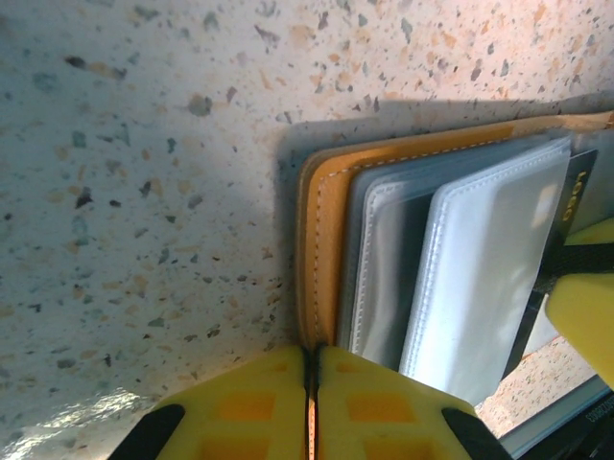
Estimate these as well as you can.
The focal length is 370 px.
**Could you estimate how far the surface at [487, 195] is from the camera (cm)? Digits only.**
7.6

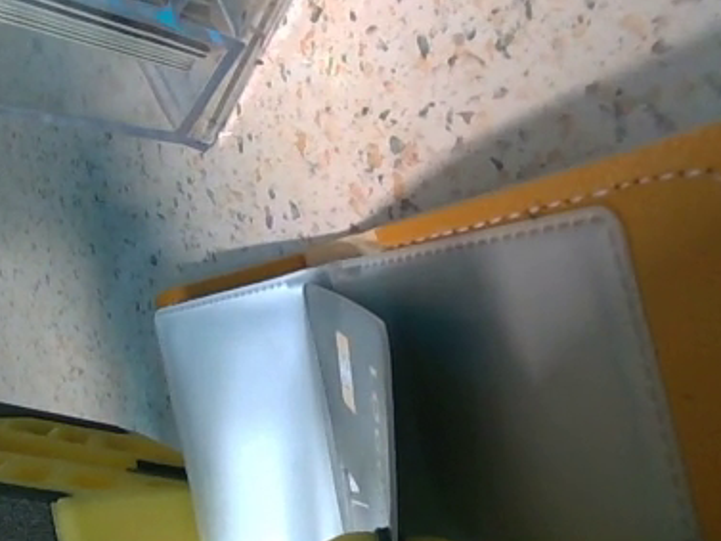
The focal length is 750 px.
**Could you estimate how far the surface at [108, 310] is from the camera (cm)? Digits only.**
23.9

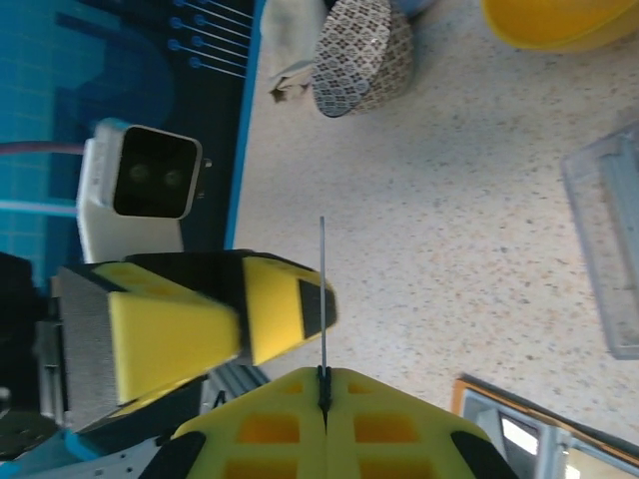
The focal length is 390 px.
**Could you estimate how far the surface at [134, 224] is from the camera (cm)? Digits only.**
19.0

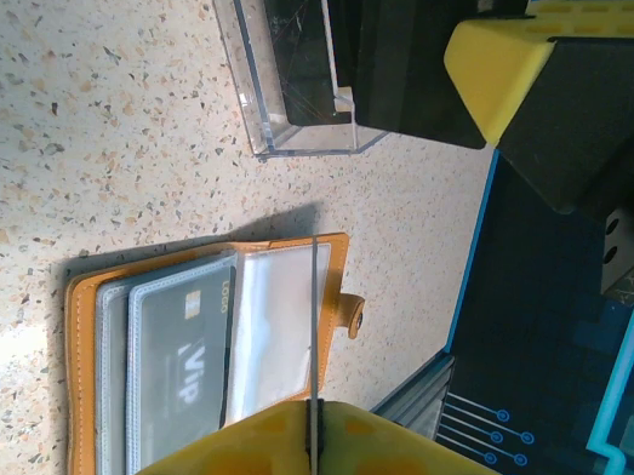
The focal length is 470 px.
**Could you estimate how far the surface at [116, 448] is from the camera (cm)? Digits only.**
17.6

